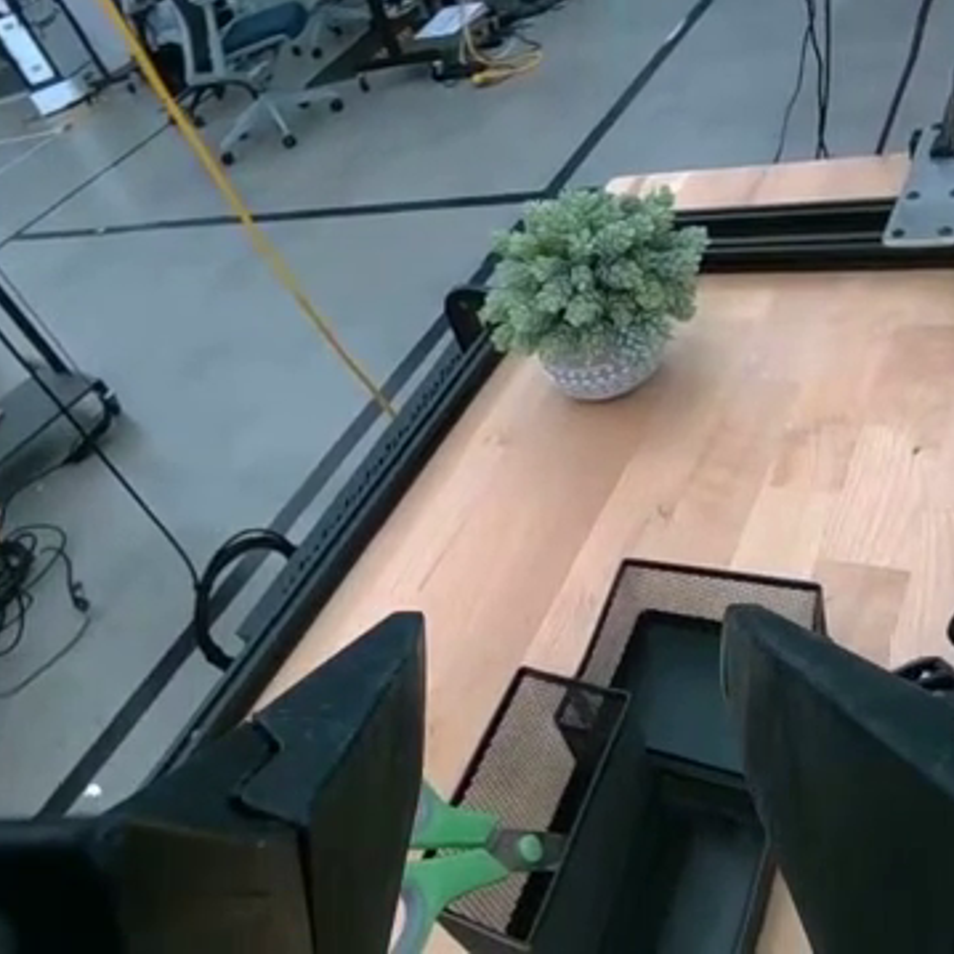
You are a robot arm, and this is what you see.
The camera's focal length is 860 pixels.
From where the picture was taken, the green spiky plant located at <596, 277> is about 22.4 in away.
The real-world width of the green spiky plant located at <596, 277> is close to 5.3 in.
